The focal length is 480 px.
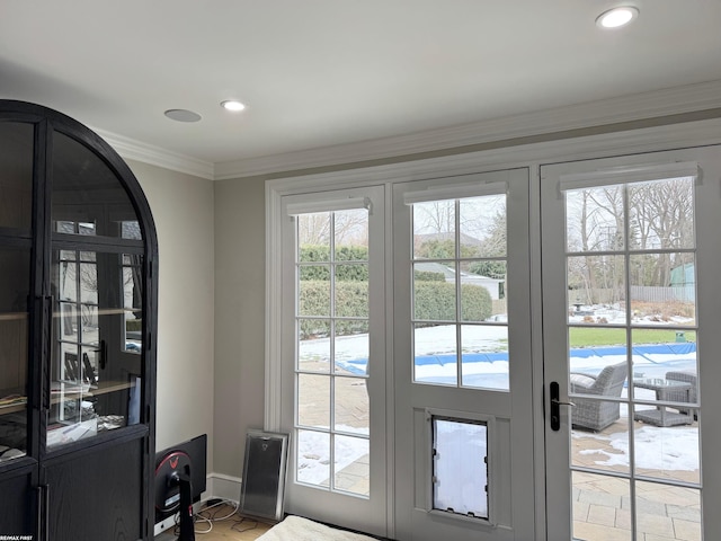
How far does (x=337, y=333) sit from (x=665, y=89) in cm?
216

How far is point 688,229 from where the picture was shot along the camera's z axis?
224 cm

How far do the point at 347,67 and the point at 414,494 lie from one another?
2308mm

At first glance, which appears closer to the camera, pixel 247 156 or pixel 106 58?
pixel 106 58

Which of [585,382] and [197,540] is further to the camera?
[197,540]

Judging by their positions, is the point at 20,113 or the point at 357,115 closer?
the point at 20,113

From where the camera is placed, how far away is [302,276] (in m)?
3.25

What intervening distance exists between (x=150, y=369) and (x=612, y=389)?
2302mm

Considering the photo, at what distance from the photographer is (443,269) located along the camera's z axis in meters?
2.78

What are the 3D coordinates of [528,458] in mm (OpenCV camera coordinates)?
(877, 976, 2521)

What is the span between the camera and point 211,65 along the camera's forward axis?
6.36ft

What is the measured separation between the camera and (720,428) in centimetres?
217

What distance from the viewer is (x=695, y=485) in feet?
7.27

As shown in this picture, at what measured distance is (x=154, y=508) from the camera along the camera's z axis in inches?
101

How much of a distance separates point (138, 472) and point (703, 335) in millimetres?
2741

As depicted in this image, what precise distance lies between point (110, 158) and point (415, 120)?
1.52m

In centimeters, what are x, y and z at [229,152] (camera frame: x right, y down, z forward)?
(-87, -78, 321)

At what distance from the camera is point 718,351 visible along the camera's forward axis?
2.17 m

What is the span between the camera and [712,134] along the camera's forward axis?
218 centimetres

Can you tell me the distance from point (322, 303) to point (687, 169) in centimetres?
209

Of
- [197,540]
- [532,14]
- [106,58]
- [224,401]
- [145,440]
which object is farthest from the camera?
[224,401]

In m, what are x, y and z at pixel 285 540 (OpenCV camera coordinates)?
(-0.43, 1.56, 2.80)

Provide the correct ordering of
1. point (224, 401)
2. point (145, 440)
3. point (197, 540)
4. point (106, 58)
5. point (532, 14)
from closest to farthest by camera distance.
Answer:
point (532, 14) → point (106, 58) → point (145, 440) → point (197, 540) → point (224, 401)
